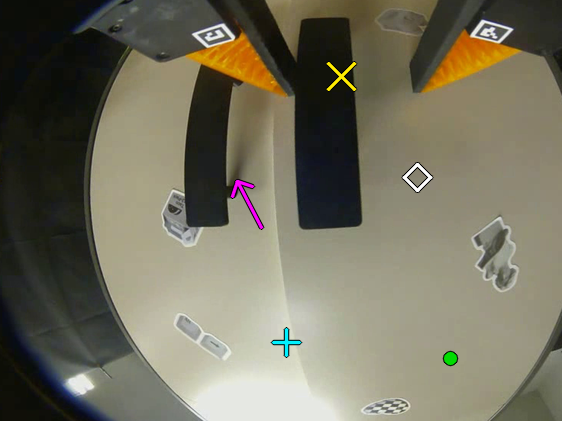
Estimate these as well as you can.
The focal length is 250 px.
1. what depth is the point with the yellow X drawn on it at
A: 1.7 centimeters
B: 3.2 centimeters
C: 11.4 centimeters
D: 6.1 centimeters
C
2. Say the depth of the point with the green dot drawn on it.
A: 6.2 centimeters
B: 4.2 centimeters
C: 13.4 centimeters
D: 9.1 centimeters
C
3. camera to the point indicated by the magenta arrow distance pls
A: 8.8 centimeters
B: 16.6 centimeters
B
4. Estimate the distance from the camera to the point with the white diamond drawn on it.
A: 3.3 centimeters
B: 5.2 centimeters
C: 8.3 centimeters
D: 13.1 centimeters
D
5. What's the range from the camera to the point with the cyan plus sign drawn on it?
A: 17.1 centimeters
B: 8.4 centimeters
A
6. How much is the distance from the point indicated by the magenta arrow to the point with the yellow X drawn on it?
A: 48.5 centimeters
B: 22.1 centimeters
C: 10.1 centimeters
C
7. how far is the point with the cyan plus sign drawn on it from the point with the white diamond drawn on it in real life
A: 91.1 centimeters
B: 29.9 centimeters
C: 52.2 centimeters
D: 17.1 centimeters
D
